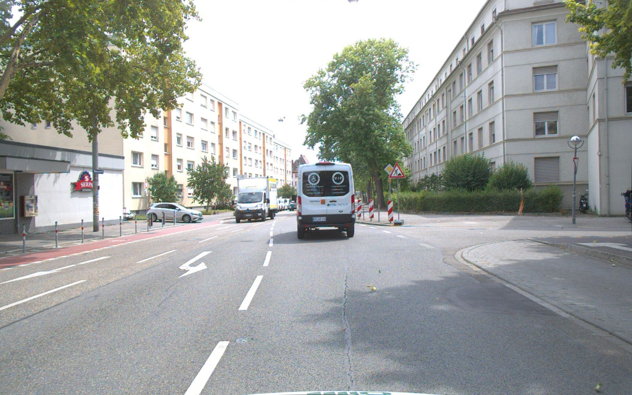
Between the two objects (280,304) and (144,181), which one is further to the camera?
(144,181)

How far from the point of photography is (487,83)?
42713mm

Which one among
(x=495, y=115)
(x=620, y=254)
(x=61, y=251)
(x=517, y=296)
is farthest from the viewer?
(x=495, y=115)

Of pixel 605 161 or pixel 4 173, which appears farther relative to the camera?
pixel 605 161

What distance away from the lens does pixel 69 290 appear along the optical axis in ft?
29.2

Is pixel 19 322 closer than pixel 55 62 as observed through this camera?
Yes

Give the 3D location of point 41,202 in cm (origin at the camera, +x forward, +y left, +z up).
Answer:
(2826, 1485, -44)

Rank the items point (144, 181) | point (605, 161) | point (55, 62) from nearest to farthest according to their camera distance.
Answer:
1. point (55, 62)
2. point (605, 161)
3. point (144, 181)

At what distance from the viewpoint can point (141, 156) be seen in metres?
51.3

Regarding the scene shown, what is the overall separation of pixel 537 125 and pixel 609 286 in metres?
34.6

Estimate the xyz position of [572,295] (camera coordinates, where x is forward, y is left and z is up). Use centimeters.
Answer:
(792, -374, -144)

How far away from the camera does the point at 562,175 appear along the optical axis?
36559 mm

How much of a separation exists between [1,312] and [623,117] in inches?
1125

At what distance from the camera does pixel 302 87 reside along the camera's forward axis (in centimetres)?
5381

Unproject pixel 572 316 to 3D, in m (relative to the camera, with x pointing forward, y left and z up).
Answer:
(6.78, -3.20, -1.49)

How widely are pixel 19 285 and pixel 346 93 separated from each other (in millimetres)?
49167

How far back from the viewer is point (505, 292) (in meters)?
8.39

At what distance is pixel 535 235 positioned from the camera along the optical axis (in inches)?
671

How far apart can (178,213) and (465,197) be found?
70.1 ft

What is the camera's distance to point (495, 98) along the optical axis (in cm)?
4062

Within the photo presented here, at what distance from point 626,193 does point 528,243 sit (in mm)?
12415

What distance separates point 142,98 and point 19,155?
666 cm

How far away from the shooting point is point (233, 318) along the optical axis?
22.3ft
